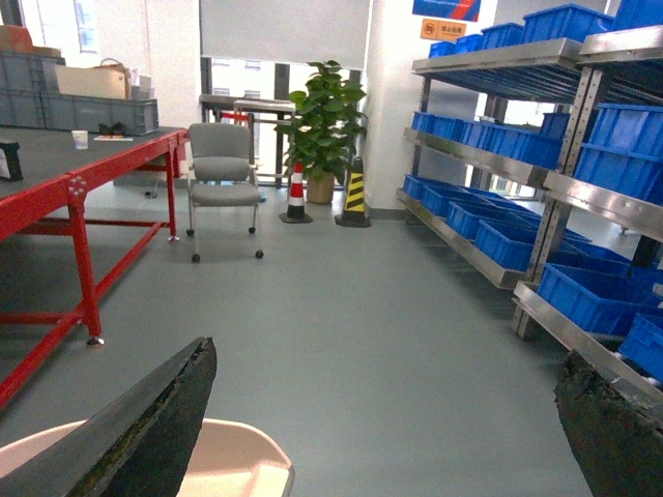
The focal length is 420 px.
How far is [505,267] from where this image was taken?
2.292 metres

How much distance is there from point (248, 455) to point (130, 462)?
0.215 metres

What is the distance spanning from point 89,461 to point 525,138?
235.8 centimetres

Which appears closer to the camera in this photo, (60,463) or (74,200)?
(60,463)

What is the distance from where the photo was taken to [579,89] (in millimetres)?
1887

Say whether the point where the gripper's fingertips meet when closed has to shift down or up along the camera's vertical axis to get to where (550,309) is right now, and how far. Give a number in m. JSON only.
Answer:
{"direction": "down", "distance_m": 0.213}

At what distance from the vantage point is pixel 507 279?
225.5cm

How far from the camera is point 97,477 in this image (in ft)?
0.202

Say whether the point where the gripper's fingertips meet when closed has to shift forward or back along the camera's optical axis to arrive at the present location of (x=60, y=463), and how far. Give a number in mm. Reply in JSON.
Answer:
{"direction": "back", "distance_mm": 39}

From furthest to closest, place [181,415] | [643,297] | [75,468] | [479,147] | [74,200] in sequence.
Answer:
1. [479,147]
2. [643,297]
3. [74,200]
4. [181,415]
5. [75,468]

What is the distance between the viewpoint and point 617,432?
0.078 metres

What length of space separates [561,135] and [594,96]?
801 millimetres

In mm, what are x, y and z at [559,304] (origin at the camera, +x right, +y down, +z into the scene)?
(991, 215, 1852)

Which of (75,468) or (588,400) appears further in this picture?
(588,400)

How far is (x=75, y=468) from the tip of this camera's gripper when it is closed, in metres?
0.063

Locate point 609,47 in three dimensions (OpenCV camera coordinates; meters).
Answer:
(1.048, -0.810, 1.600)

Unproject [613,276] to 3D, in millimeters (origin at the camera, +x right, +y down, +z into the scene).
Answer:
(1374, 100, 2063)

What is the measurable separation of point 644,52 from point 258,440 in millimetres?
1850

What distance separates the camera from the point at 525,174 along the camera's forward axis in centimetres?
206.4

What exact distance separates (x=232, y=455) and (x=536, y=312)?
1981 millimetres

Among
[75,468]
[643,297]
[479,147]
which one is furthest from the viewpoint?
[479,147]

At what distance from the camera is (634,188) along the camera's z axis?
151.5cm

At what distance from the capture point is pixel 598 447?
83 millimetres

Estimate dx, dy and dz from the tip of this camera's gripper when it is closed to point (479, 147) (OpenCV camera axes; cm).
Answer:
(87.0, -70.4, 248.5)

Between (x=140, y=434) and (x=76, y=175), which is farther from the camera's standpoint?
(x=76, y=175)

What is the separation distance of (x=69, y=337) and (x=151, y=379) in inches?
90.44

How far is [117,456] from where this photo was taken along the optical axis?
0.065 meters
